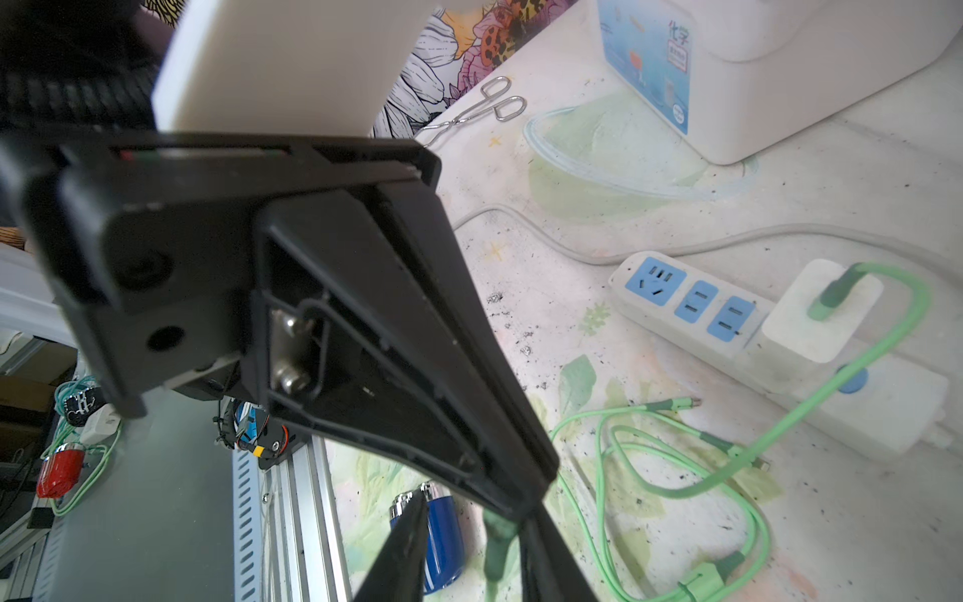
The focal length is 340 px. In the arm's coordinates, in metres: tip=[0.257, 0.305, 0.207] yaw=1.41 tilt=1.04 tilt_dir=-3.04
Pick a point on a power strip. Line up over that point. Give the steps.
Power strip: pixel (694, 312)
Where the gripper would land: (475, 507)
Error right in the picture ≈ 0.107 m
Error up in the picture ≈ 0.127 m
Picture right, in the arm's axes = (cos(yaw), sin(yaw)) = (cos(1.41), sin(1.41)) = (0.160, 0.987)
Picture up, in the arm's axes = (-sin(yaw), cos(yaw)) = (-0.987, 0.160)
Move = error right × picture right + error up × picture up = 0.107 × (0.160, 0.987) + 0.127 × (-0.987, 0.160) = (-0.108, 0.126) m
Goal = tip + move = (0.257, 0.305) + (-0.108, 0.126) = (0.149, 0.431) m
Length of the move = √((-0.108)² + 0.126²) = 0.166 m
Already lined up (within 0.02 m)? 0.166 ≥ 0.02, so no
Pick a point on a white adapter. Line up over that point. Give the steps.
White adapter: pixel (819, 317)
Where the gripper would land: (475, 507)
Error right in the picture ≈ 0.146 m
Error up in the picture ≈ 0.085 m
Picture right, in the arm's axes = (cos(yaw), sin(yaw)) = (cos(1.41), sin(1.41)) = (0.160, 0.987)
Picture up, in the arm's axes = (-sin(yaw), cos(yaw)) = (-0.987, 0.160)
Move = error right × picture right + error up × picture up = 0.146 × (0.160, 0.987) + 0.085 × (-0.987, 0.160) = (-0.061, 0.158) m
Goal = tip + move = (0.257, 0.305) + (-0.061, 0.158) = (0.196, 0.463) m
Length of the move = √((-0.061)² + 0.158²) = 0.169 m
Already lined up (within 0.02 m)? 0.169 ≥ 0.02, so no
